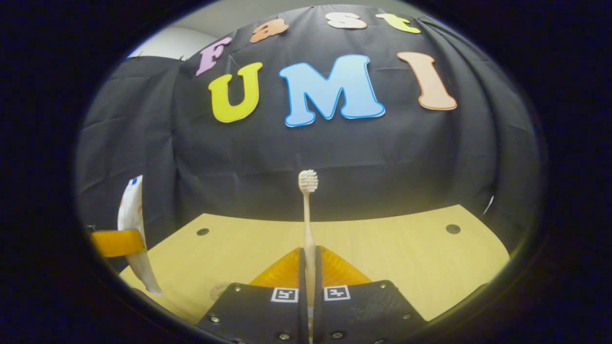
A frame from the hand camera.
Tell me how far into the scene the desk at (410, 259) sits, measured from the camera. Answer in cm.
approximately 24.6 cm
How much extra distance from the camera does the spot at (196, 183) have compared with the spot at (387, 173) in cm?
approximately 21.7 cm
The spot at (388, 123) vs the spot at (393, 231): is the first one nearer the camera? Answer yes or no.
no
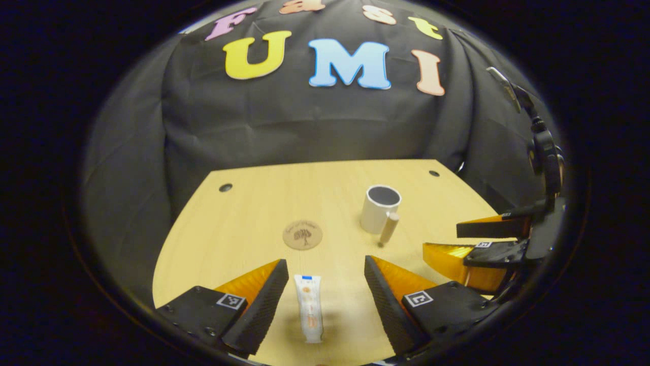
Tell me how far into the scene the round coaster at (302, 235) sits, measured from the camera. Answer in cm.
approximately 41.7 cm
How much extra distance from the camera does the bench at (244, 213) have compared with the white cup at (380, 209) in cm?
approximately 13.6 cm
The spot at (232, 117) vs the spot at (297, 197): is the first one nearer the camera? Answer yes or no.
no
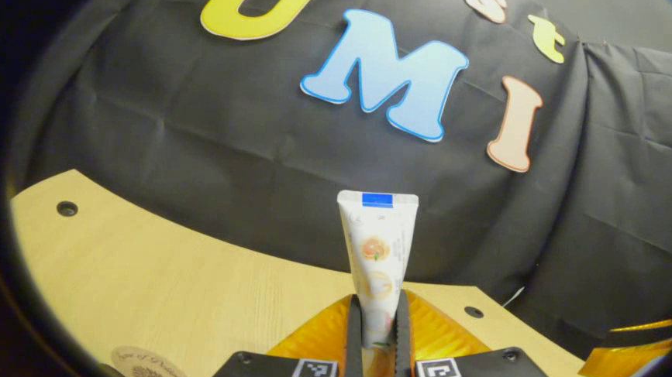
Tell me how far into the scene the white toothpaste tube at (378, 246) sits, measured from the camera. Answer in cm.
approximately 9.6 cm
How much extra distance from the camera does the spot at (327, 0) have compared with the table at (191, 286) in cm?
approximately 20.2 cm
